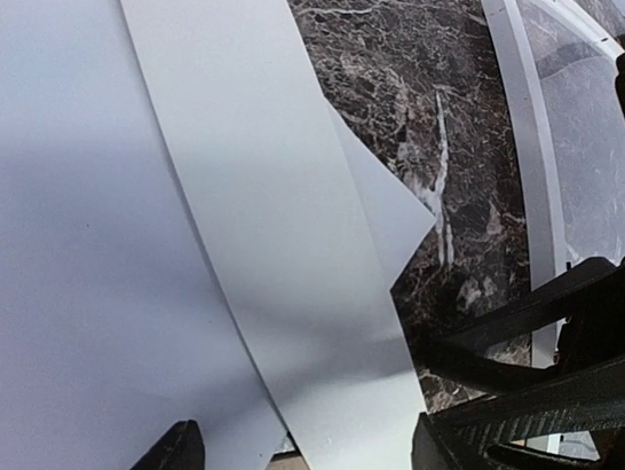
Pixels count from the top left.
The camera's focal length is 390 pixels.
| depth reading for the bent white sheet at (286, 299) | 11.0 cm |
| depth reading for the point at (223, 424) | 9.8 cm |
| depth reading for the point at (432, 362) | 13.4 cm |
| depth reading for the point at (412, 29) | 14.7 cm |
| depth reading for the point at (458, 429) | 8.8 cm |
